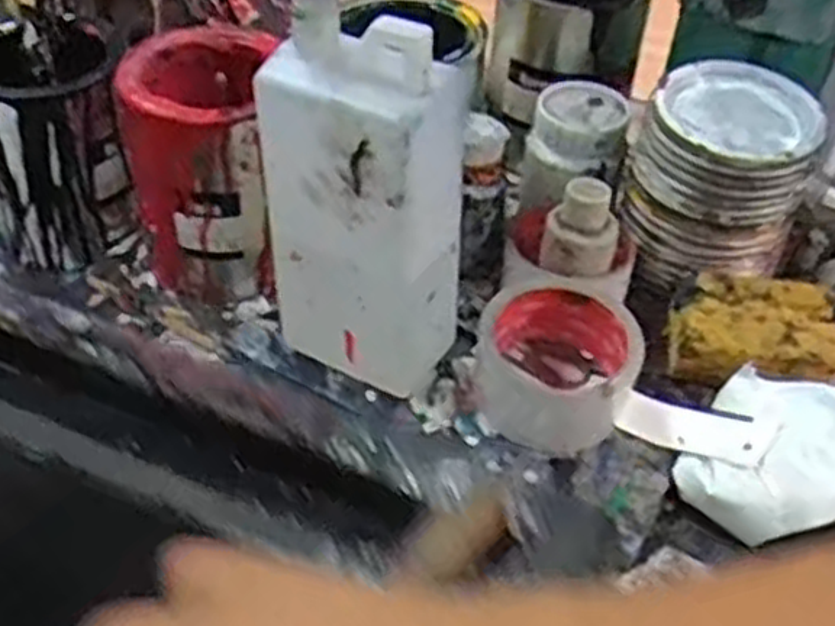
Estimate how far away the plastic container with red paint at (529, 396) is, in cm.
57.8
